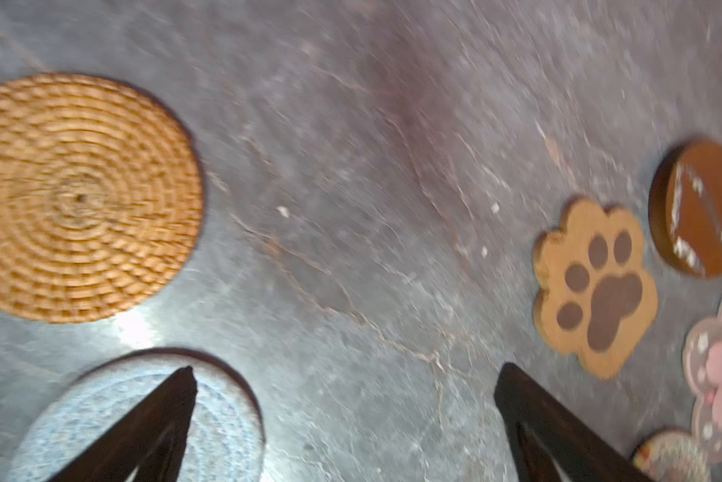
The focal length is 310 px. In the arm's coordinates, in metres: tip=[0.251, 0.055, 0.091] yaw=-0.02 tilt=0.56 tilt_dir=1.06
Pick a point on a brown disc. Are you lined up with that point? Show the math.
Brown disc: at (61, 182)
Going straight down, the gripper lands at: (302, 307)
Error right in the picture ≈ -0.110 m
Error up in the picture ≈ 0.063 m
Picture right, in the arm's axes = (cos(yaw), sin(yaw)) = (cos(-0.02), sin(-0.02)) = (1.000, -0.020)
Picture up, in the arm's axes = (-sin(yaw), cos(yaw)) = (0.020, 1.000)
Move = error right · picture right + error up · picture up = -0.110 · (1.000, -0.020) + 0.063 · (0.020, 1.000) = (-0.109, 0.065) m
Target = tip + move = (0.251, 0.055) + (-0.109, 0.065) = (0.142, 0.120) m
Length of the move = √((-0.109)² + 0.065²) = 0.127 m
Lined up (within 0.02 m)? 0.127 ≥ 0.02, so no
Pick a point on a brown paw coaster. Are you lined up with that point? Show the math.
Brown paw coaster: at (595, 310)
Going straight down, the gripper lands at: (302, 307)
Error right in the picture ≈ 0.218 m
Error up in the picture ≈ -0.021 m
Picture right, in the arm's axes = (cos(yaw), sin(yaw)) = (cos(-0.02), sin(-0.02)) = (1.000, -0.020)
Picture up, in the arm's axes = (-sin(yaw), cos(yaw)) = (0.020, 1.000)
Move = error right · picture right + error up · picture up = 0.218 · (1.000, -0.020) + (-0.021) · (0.020, 1.000) = (0.218, -0.025) m
Target = tip + move = (0.251, 0.055) + (0.218, -0.025) = (0.469, 0.030) m
Length of the move = √(0.218² + (-0.025)²) = 0.219 m
Lined up (within 0.02 m)? 0.219 ≥ 0.02, so no
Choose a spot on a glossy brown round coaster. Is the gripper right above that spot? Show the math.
Glossy brown round coaster: at (700, 201)
Going straight down, the gripper lands at: (302, 307)
Error right in the picture ≈ 0.328 m
Error up in the picture ≈ 0.057 m
Picture right, in the arm's axes = (cos(yaw), sin(yaw)) = (cos(-0.02), sin(-0.02)) = (1.000, -0.020)
Picture up, in the arm's axes = (-sin(yaw), cos(yaw)) = (0.020, 1.000)
Move = error right · picture right + error up · picture up = 0.328 · (1.000, -0.020) + 0.057 · (0.020, 1.000) = (0.329, 0.050) m
Target = tip + move = (0.251, 0.055) + (0.329, 0.050) = (0.580, 0.105) m
Length of the move = √(0.329² + 0.050²) = 0.333 m
Lined up (within 0.02 m)? 0.333 ≥ 0.02, so no
